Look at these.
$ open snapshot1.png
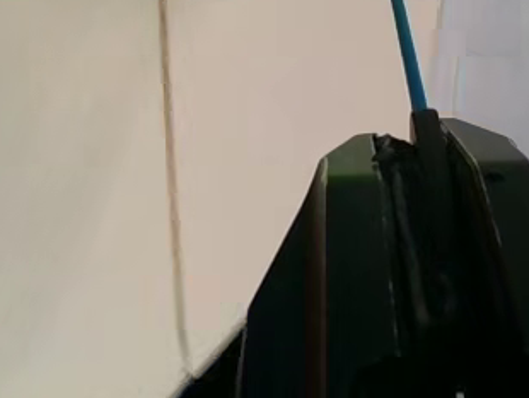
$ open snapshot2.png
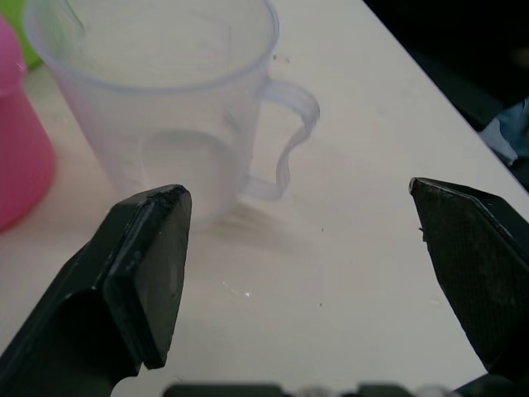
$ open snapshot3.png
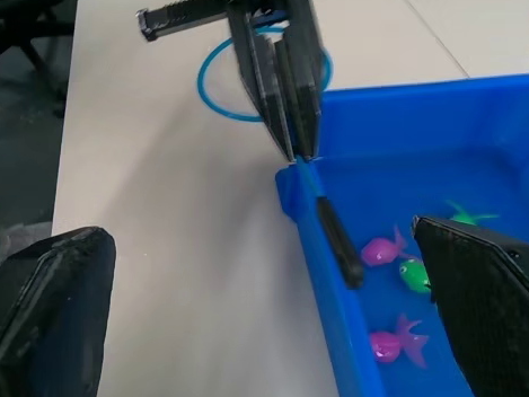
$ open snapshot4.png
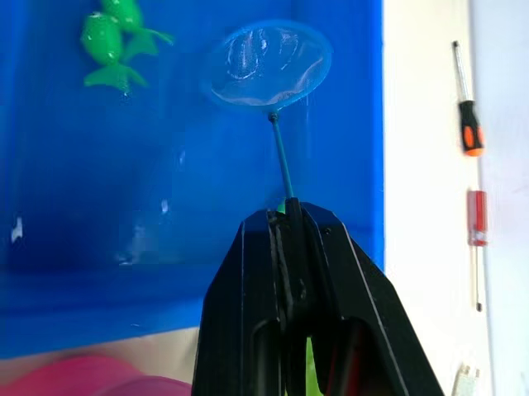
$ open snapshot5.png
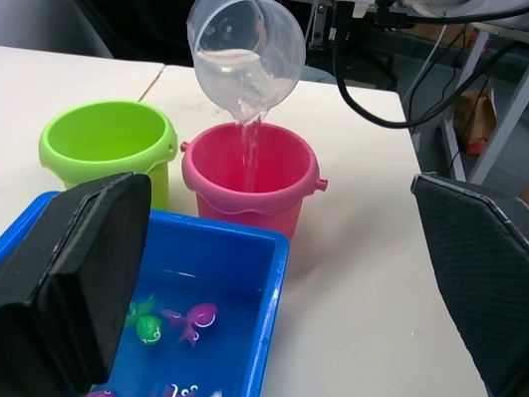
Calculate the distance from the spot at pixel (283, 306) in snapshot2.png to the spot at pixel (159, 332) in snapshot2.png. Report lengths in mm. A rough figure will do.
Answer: 101 mm
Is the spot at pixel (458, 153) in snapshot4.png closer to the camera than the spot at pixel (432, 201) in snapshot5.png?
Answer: No
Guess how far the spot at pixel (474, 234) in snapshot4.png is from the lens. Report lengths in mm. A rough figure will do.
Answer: 446 mm
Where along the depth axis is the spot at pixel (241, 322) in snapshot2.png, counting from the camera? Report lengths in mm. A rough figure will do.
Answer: 153 mm
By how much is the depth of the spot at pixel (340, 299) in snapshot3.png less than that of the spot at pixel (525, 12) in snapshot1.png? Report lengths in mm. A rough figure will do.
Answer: 310 mm
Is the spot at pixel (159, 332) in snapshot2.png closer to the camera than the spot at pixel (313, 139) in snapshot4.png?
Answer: Yes
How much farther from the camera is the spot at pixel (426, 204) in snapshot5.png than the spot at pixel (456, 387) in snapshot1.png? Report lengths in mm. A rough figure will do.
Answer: 25 mm
